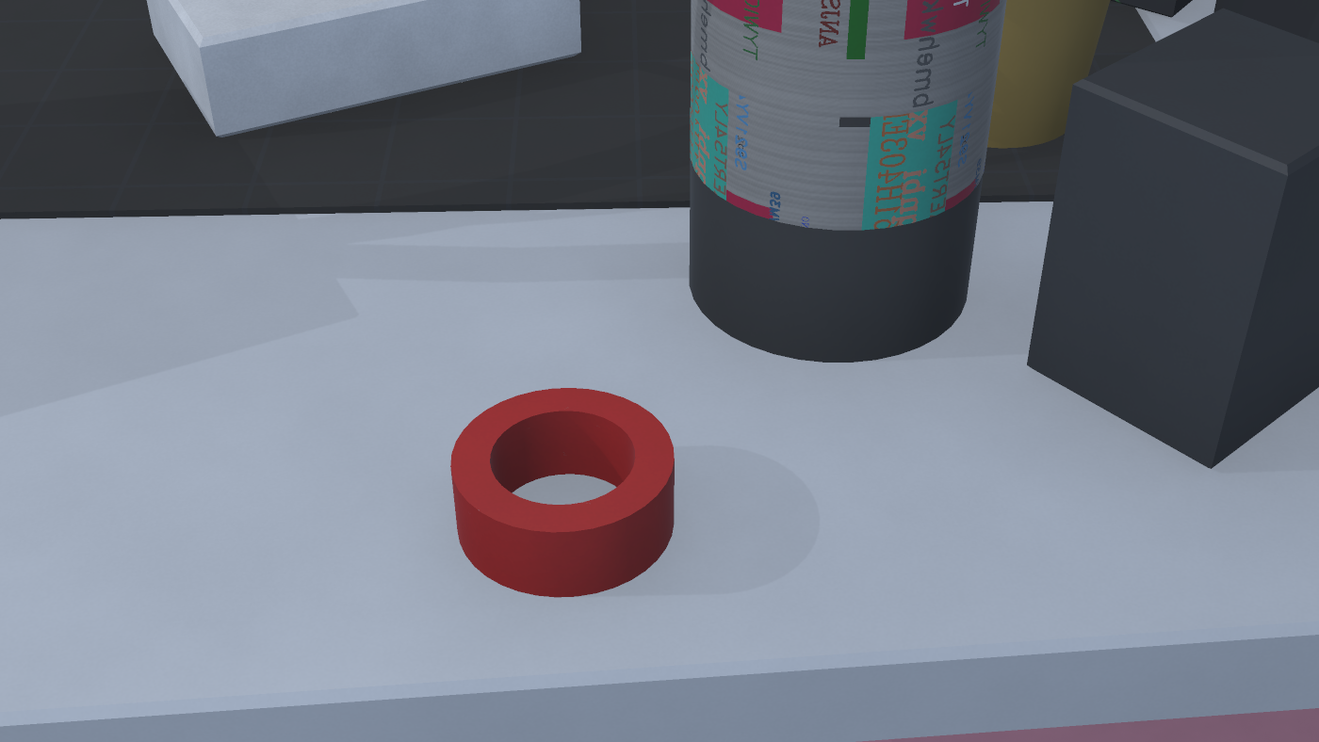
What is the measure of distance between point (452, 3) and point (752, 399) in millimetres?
189

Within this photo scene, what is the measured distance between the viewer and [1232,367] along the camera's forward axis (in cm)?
36.8

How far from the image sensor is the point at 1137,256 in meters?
0.375

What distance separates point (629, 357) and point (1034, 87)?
0.159 m

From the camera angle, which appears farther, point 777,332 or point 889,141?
point 777,332

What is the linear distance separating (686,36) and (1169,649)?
0.298 metres

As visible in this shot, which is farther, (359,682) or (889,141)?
(889,141)

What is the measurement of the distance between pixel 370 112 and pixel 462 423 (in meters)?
0.161

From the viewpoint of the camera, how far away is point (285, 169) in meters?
0.495

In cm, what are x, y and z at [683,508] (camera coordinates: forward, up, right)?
(37.6, -3.2, 0.5)

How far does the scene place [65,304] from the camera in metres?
0.443

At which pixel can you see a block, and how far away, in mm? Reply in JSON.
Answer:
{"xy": [1189, 236], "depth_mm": 362}

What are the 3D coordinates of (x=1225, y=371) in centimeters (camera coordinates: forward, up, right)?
(37.0, 0.0, 12.7)

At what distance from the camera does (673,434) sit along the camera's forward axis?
1.305 ft

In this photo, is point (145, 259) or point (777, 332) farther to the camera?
point (145, 259)

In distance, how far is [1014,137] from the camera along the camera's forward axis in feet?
1.643

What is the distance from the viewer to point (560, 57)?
551 mm

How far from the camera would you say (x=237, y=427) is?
40.0 cm
